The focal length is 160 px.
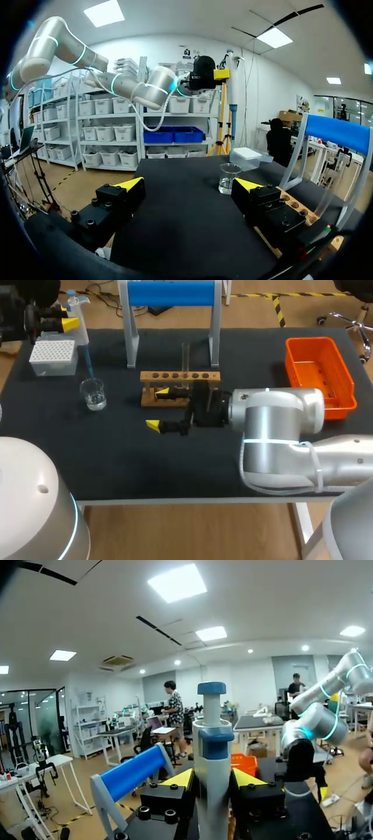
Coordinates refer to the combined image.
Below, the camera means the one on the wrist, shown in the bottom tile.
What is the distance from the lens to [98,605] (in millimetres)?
1658

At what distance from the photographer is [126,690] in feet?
19.482

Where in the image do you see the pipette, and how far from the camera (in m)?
[213,771], 0.079 m

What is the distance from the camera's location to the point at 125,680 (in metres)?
5.983

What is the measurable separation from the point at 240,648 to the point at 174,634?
2008 millimetres

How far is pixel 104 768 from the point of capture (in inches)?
112.83

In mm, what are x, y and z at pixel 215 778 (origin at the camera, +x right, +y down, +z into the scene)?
(15, 44, 79)

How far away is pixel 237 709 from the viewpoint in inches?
203.31

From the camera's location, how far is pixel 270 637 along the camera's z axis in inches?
134.67

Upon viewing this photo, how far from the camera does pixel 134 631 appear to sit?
2.699 meters

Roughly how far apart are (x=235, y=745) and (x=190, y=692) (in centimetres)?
288.2

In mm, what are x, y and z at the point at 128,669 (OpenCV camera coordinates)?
(-1972, -1021, 4946)

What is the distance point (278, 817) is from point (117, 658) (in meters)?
4.550

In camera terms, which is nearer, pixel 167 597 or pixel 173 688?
pixel 167 597

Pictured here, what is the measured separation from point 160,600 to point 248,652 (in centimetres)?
347.3

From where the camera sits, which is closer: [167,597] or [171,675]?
[167,597]

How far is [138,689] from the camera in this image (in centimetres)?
654.6

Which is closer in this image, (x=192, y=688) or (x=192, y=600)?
(x=192, y=600)
